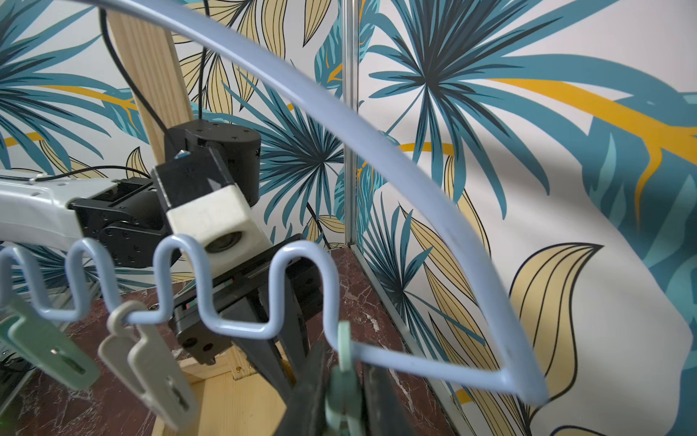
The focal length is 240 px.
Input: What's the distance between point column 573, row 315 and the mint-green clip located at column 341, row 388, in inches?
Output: ~11.6 inches
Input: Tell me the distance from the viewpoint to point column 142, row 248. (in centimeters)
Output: It's roughly 20.9 centimeters from the lens.
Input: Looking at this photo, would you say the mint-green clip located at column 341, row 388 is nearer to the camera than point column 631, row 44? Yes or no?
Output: Yes.
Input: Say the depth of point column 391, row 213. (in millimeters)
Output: About 579 millimeters from the camera.
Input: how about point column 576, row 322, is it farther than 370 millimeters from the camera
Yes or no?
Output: No.
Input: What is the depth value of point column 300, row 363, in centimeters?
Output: Somewhere near 14.1 centimeters.
